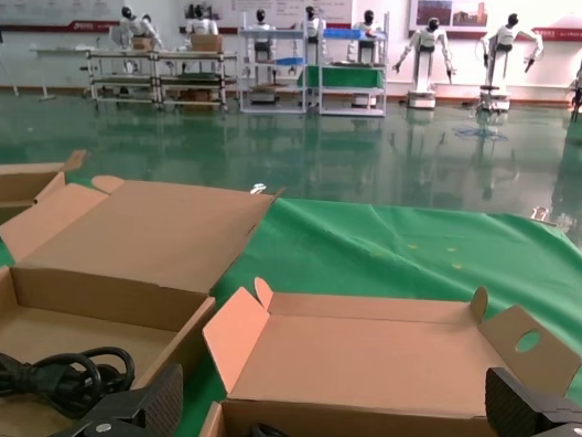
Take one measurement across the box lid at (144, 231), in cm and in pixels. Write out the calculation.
Real size ≈ 28.3 cm
Edges: (16, 216), (245, 244)
Size in pixels = √((245 - 16)² + (244 - 216)²) = 231 px
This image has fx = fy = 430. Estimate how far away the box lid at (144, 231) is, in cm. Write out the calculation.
Depth = focal length · real size / size in pixels = 430 · 28.3 / 231 = 52.7 cm
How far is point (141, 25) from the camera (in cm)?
597.7
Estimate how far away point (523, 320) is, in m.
0.422
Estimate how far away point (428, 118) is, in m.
5.598
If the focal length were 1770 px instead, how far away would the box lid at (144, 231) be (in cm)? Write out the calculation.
Depth = focal length · real size / size in pixels = 1770 · 28.3 / 231 = 216.8 cm
